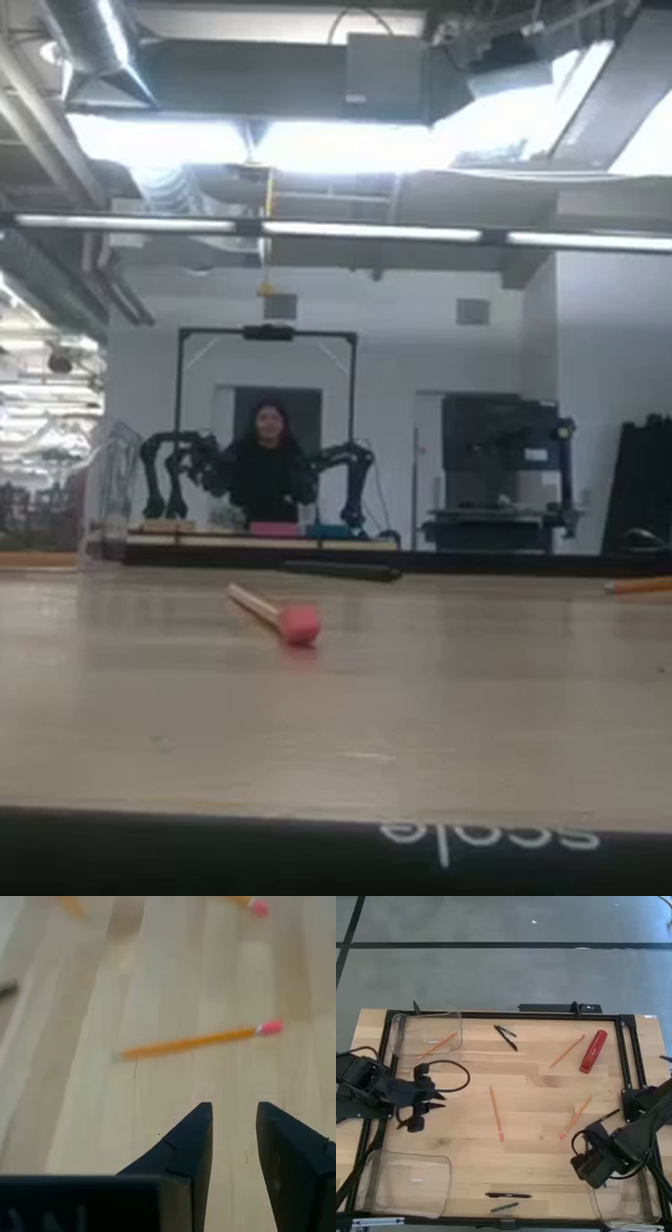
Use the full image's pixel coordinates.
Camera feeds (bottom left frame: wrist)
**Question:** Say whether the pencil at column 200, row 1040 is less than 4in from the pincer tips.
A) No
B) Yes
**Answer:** A) No

